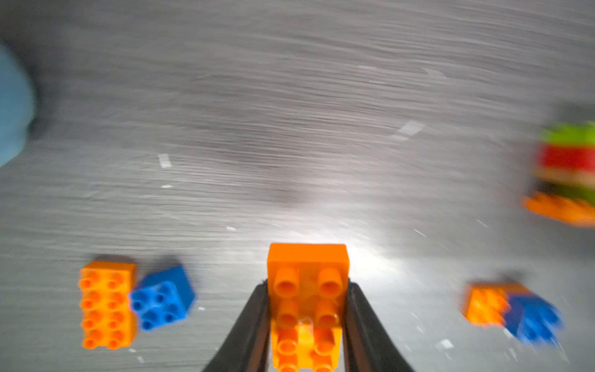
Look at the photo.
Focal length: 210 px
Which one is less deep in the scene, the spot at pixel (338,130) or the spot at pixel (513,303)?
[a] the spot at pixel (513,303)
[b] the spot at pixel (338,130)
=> b
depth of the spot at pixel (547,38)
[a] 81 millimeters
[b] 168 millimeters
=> b
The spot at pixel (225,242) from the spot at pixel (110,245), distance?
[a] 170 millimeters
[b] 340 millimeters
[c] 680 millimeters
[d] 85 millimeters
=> d
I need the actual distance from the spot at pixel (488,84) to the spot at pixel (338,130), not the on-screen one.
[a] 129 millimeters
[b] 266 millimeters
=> a
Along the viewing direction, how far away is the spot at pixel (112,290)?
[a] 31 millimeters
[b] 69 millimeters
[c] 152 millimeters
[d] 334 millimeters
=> c
